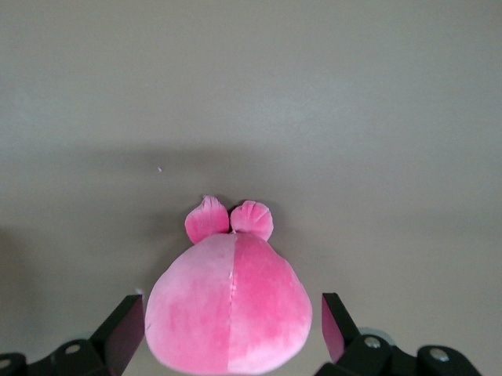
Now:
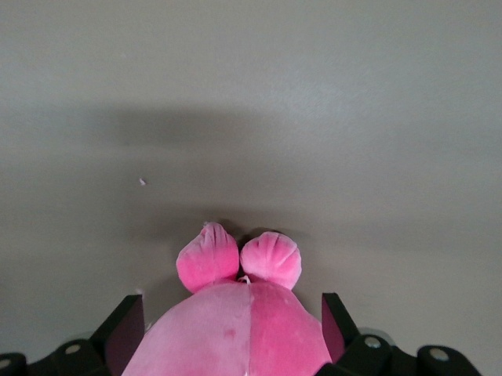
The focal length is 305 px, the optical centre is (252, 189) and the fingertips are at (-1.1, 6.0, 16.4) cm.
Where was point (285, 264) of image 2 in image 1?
[260, 220]
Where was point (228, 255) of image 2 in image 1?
[221, 217]
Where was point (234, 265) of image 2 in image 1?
[225, 224]
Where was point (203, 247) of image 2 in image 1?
[203, 211]
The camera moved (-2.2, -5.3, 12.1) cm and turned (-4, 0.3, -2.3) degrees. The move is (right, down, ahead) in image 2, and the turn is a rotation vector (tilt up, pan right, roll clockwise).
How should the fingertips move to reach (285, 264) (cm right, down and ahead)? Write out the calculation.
Same point in image 1: (260, 220)
Lens distortion: small
With the camera's turn undone = (260, 220) rotated by (4, -0.3, 2.3) degrees = (258, 199)
Disparity in y = 199 - 264 = -65 px
Pixels from centre = 199 - 189 = 10 px
Depth = (focal length · move down - pixels from centre · move ahead) / disparity = (305 · (-5.3) - 10 · 12.1) / (-65) = (-1616.5 - 121) / (-65) = -1737.5 / (-65) = 26.7 cm
Right of the camera = (x - centre x) · depth / focal length = (285 - 252) · 26.7 / 305 = 2.9 cm
Down from the camera = (y - centre y) · depth / focal length = (264 - 189) · 26.7 / 305 = 6.6 cm
From the fingertips = (right, down, depth) - fingertips = (2.9, 6.6, 26.7) - (-1.1, 6.0, 16.4) = (4.0, 0.6, 10.3) cm
Between the fingers? no
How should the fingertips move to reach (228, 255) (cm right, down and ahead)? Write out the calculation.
Same point in image 1: (221, 217)
Lens distortion: small
With the camera's turn undone = (221, 217) rotated by (4, -0.3, 2.3) degrees = (219, 194)
Disparity in y = 194 - 255 = -61 px
Pixels from centre = 194 - 189 = 5 px
Depth = (focal length · move down - pixels from centre · move ahead) / disparity = (305 · (-5.3) - 5 · 12.1) / (-61) = (-1616.5 - 60.5) / (-61) = -1677 / (-61) = 27.5 cm
Right of the camera = (x - centre x) · depth / focal length = (228 - 252) · 27.5 / 305 = -2.2 cm
Down from the camera = (y - centre y) · depth / focal length = (255 - 189) · 27.5 / 305 = 6.0 cm
From the fingertips = (right, down, depth) - fingertips = (-2.2, 6.0, 27.5) - (-1.1, 6.0, 16.4) = (-1.1, 0.0, 11.1) cm
Between the fingers? no
